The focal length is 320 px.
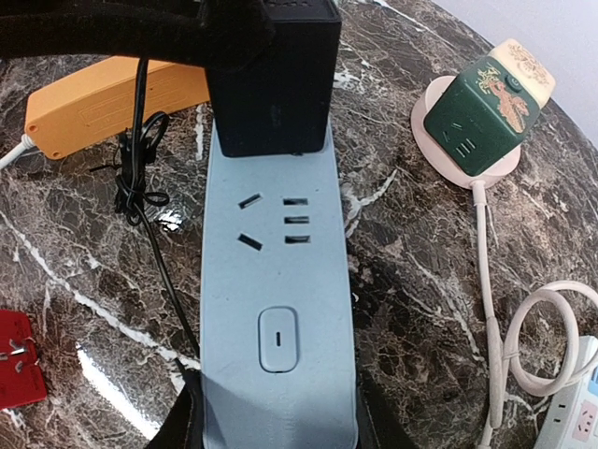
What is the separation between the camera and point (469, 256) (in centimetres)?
21.7

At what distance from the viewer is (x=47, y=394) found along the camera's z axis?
0.149 metres

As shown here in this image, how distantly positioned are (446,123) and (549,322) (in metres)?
0.198

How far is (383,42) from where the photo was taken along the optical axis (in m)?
0.281

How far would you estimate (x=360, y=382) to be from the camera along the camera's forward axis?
0.266 feet

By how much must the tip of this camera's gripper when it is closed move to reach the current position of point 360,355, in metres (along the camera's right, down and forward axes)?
(0.043, 0.030, 0.092)

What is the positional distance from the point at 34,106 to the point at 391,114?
0.906ft

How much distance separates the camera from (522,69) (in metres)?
0.170

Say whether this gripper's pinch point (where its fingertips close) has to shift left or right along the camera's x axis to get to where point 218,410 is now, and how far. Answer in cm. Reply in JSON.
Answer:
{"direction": "left", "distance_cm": 2.0}

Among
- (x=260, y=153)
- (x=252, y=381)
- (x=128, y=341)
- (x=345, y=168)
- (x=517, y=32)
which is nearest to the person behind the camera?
(x=252, y=381)

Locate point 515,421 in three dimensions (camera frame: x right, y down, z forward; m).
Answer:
(0.180, 0.157, 0.178)

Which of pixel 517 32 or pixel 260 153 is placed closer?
pixel 260 153

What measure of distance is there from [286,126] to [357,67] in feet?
0.696

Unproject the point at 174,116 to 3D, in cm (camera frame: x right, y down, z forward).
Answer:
(-8.8, -8.3, 22.4)

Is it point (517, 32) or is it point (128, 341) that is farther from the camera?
point (517, 32)

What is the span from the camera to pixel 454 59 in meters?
0.292

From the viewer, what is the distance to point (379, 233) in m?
0.213

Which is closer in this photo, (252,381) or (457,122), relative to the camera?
(252,381)

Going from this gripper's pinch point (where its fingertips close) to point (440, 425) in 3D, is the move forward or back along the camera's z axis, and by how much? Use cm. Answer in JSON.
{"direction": "back", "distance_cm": 3.4}

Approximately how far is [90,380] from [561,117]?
0.556m

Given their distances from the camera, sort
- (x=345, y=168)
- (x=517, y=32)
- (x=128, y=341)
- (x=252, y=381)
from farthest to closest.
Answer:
(x=517, y=32) → (x=345, y=168) → (x=128, y=341) → (x=252, y=381)

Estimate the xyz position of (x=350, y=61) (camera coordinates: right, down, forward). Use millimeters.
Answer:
(56, -150, 264)

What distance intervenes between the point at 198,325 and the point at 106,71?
0.175 meters

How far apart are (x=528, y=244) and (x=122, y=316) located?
32.1 cm

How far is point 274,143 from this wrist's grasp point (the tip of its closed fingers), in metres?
0.079

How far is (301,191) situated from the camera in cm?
10.2

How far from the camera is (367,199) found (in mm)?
220
